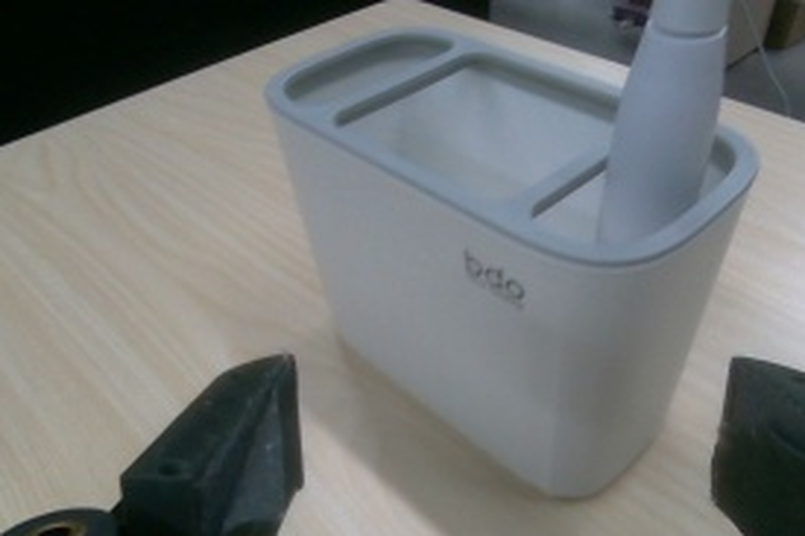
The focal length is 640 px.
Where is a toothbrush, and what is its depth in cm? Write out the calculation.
Pixel: (671, 89)
Edges: (620, 112), (712, 131)
Apparent span = √((712 − 620)² + (131 − 112)²) = 94 px
Physical span ≈ 2.1 cm
Depth = focal length × physical span / apparent span = 640 × 2.1 / 94 = 14.3 cm
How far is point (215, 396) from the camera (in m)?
0.08
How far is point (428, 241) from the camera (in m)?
0.18
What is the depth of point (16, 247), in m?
0.34
